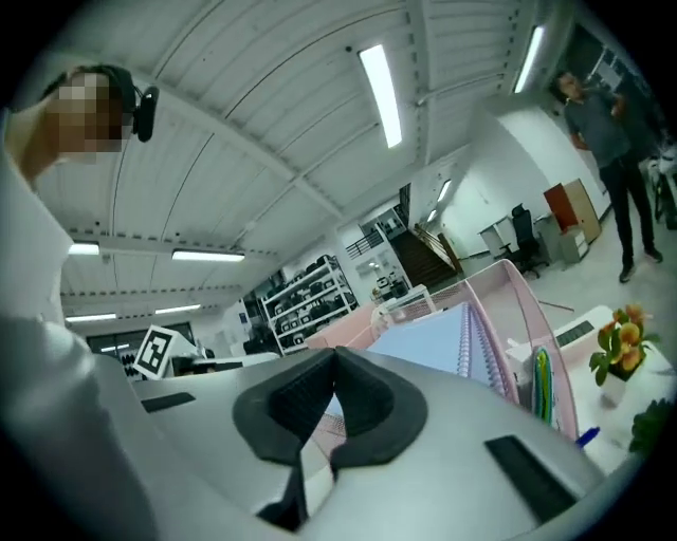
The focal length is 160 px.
**The point at <188, 260> to the point at <349, 273>, how far? (in m)**
about 3.18 metres

**Tell which is farther away: the point at <240, 285> or the point at <188, 260>.**
the point at <240, 285>

**please estimate depth for the point at <204, 159>
(in m)**
about 1.17 metres

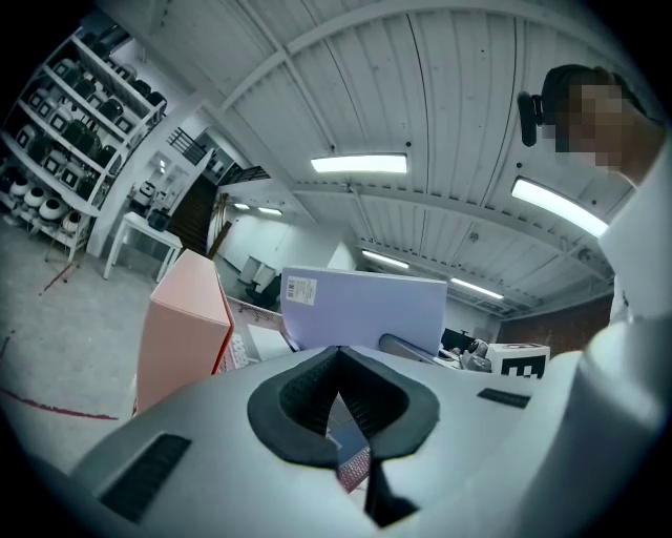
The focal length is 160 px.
**The point at <354, 126> to the point at <316, 227>, how far? (in m)**
about 2.79 metres

**Tell which is farther away: the point at <191, 313> or the point at <192, 211>.**
the point at <192, 211>

**please estimate depth for the point at <237, 244>
(in m)**
about 4.99 metres

